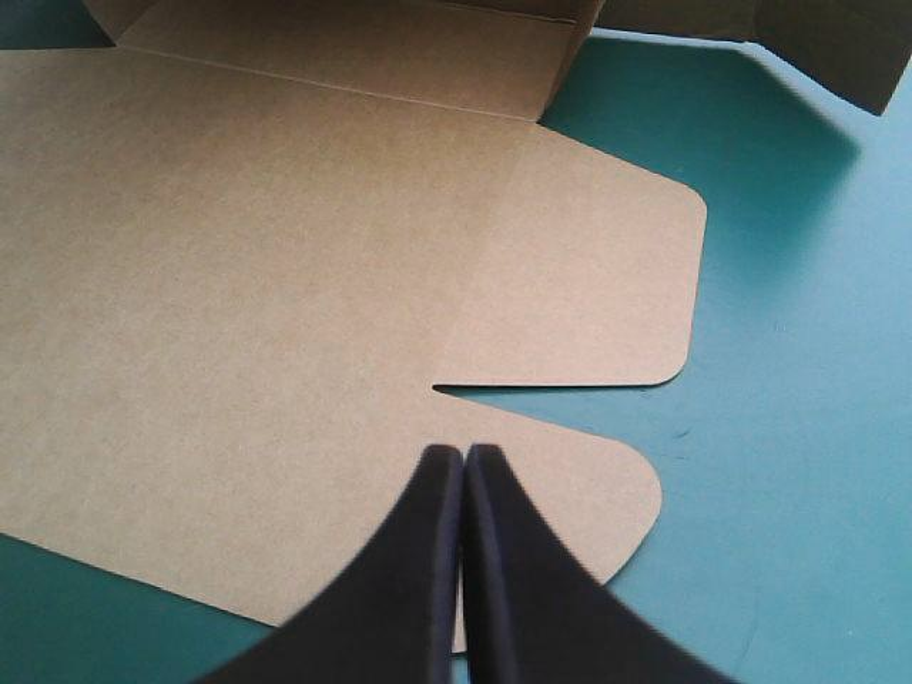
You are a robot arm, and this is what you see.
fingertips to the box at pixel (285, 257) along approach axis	20 cm
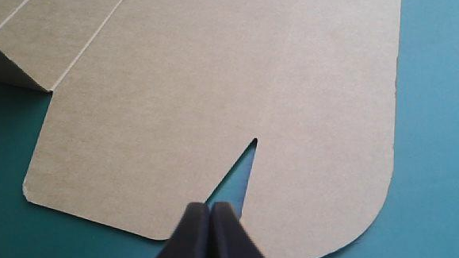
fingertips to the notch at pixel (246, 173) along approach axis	15 cm
